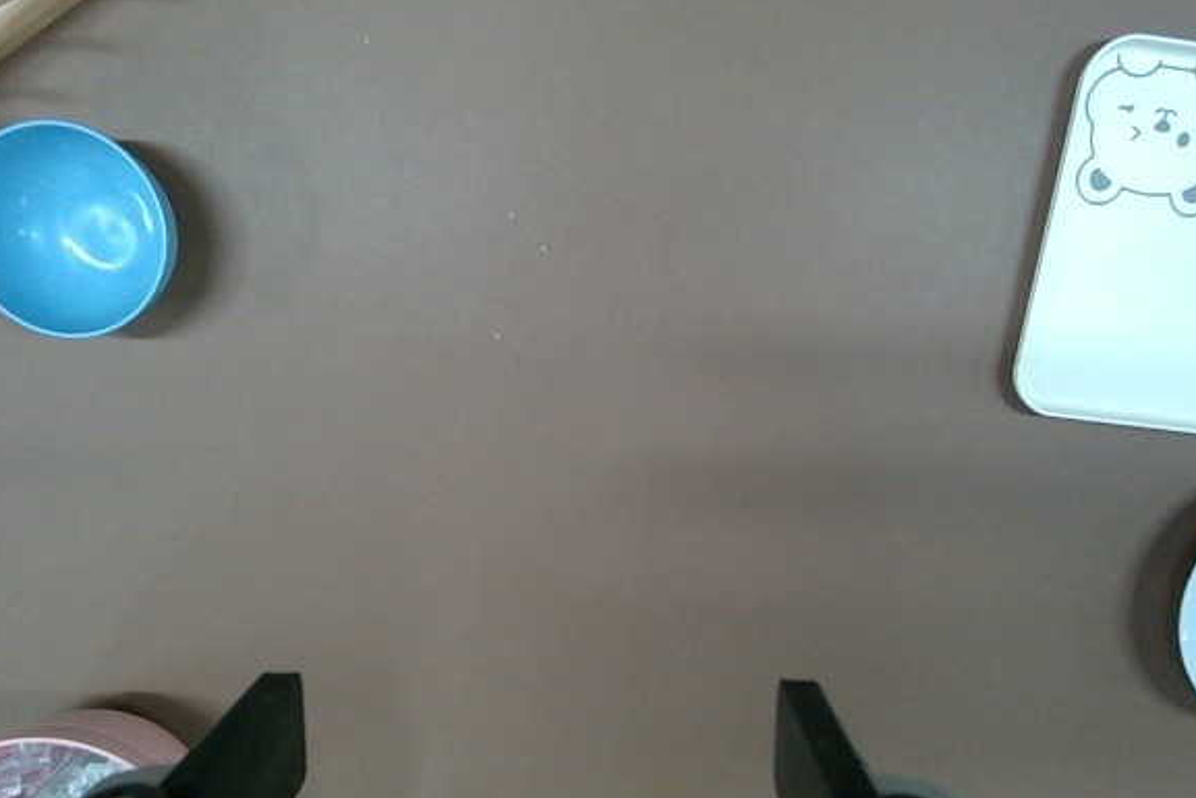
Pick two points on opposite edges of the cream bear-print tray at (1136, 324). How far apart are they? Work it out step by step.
Real span ≈ 27.6 cm
Edge pixels: (1132, 36), (1132, 423)
Apparent span = 423 − 36 = 387 px
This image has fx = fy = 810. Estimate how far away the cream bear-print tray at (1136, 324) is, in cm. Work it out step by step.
Distance = focal length × real span ÷ apparent span = 810 × 27.6 ÷ 387 = 57.8 cm
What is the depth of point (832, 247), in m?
0.576
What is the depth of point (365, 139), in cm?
55.2
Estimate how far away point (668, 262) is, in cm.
57.4
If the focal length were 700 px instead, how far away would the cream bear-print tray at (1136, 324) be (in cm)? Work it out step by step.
Distance = focal length × real span ÷ apparent span = 700 × 27.6 ÷ 387 = 49.9 cm
